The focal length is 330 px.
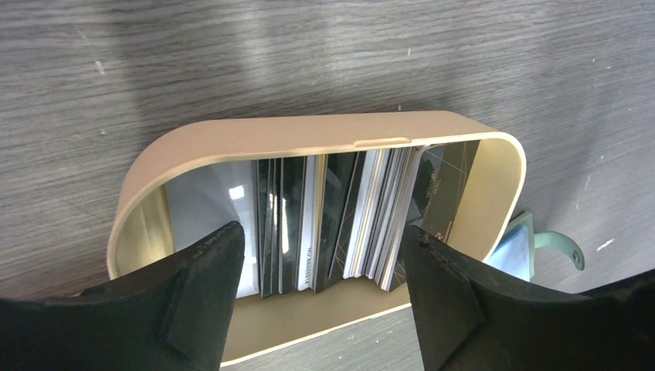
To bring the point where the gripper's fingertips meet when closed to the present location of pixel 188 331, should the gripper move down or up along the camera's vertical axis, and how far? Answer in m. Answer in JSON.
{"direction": "down", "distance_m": 0.021}

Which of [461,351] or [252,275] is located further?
[252,275]

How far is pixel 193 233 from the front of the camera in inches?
5.84

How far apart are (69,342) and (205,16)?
108 millimetres

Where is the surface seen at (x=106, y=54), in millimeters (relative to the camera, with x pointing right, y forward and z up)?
(-74, 111, 45)

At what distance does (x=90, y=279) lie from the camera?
147 mm

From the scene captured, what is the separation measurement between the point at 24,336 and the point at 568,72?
0.277 metres

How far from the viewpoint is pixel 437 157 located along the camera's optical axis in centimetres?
15.6

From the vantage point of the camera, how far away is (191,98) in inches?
5.07

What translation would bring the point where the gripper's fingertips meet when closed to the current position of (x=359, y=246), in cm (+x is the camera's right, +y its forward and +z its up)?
(1.9, 2.7, -1.3)

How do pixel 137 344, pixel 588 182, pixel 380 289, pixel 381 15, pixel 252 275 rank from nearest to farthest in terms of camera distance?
pixel 137 344
pixel 381 15
pixel 252 275
pixel 380 289
pixel 588 182

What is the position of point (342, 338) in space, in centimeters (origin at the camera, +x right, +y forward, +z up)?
(1.2, 25.4, -11.5)

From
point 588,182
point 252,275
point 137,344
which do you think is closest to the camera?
point 137,344

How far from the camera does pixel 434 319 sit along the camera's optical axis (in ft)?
0.340

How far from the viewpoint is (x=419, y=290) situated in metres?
0.120

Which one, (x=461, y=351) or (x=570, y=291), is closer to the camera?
(x=461, y=351)

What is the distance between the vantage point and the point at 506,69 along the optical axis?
19.0cm

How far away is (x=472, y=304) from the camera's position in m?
0.077

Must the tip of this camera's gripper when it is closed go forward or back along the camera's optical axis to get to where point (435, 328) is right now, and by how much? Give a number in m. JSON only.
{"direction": "back", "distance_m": 0.045}

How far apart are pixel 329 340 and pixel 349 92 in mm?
184

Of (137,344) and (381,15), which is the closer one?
(137,344)

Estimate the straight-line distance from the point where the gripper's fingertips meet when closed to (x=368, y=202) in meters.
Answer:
0.028

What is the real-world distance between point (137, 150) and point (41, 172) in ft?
0.107

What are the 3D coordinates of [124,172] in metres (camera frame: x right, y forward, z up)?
(-0.080, 0.131, 0.006)

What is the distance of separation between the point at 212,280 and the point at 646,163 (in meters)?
0.420

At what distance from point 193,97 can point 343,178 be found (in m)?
0.070

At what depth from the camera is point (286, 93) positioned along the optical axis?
14.4cm
